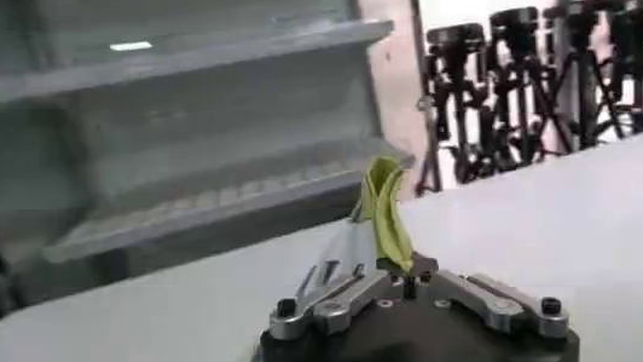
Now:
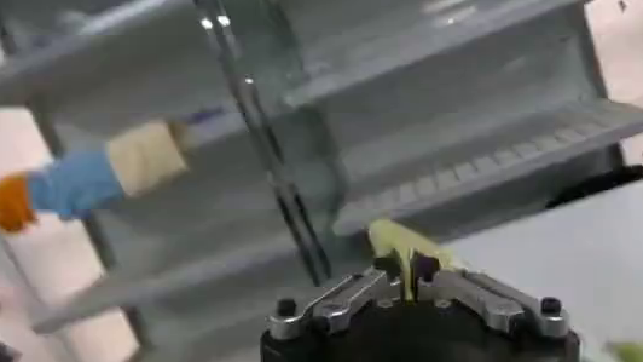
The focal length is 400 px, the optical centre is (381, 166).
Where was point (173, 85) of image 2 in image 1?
out of view
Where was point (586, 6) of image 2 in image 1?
[368, 51]
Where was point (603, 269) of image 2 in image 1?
[236, 317]
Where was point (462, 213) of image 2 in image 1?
[237, 238]
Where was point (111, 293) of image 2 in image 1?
out of view
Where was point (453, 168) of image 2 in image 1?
[218, 192]
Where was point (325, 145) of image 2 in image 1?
[74, 152]
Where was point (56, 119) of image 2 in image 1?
out of view
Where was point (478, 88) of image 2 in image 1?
[263, 112]
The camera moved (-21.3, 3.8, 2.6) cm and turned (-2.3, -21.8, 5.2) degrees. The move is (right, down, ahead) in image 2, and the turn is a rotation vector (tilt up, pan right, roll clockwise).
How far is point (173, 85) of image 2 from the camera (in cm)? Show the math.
Same point in image 1: out of view, so can't triangulate
Depth by eye ≈ 137.0 cm
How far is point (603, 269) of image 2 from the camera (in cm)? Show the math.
Same point in image 1: (236, 317)
Lens distortion: small
Without the rotation = (236, 317) rotated by (2.3, 21.8, -5.2) degrees = (407, 296)
Shift in x = 407 − 603 = -196 px
Pixels from centre = 407 − 381 = 26 px
Depth = (focal length × move right − pixels from centre × move ahead) ÷ shift = (400 × (-21.3) − 26 × 2.6) ÷ (-196) = (-8520 − 67.6) ÷ (-196) = -8587.6 ÷ (-196) = 43.8 cm
